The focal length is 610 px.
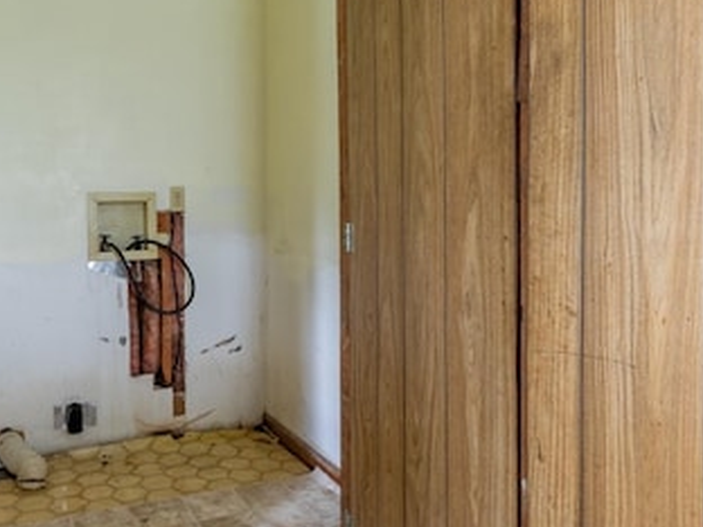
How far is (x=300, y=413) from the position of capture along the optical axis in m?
2.84

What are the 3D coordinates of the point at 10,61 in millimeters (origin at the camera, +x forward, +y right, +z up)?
(2427, -1513, 890)

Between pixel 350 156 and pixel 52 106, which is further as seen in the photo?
pixel 52 106

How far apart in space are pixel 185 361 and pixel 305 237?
2.85ft

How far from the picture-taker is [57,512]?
223cm

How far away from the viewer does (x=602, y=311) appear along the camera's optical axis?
3.79 feet

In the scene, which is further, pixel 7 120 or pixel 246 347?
pixel 246 347

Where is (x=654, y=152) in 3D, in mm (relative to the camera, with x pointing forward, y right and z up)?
(1044, 465, 183)

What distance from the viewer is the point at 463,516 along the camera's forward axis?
1.48 meters

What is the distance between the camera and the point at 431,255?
4.96 ft

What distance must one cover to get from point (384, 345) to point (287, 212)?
1316 millimetres

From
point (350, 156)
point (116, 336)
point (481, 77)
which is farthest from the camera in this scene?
point (116, 336)

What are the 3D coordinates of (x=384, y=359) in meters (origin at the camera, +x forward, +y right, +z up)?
(1.72, 0.07, -0.25)

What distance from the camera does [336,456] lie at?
103 inches

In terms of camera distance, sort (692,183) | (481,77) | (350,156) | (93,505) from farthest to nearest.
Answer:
(93,505) → (350,156) → (481,77) → (692,183)

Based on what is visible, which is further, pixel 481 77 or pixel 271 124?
pixel 271 124

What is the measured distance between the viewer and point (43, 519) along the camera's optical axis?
85.8 inches

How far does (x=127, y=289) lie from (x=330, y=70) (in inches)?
54.2

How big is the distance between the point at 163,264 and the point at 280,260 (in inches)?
22.3

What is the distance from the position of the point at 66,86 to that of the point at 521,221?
2194 mm

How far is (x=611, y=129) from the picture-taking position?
43.4 inches

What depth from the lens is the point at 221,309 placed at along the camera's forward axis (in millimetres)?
3026

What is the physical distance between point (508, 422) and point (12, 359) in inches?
86.1
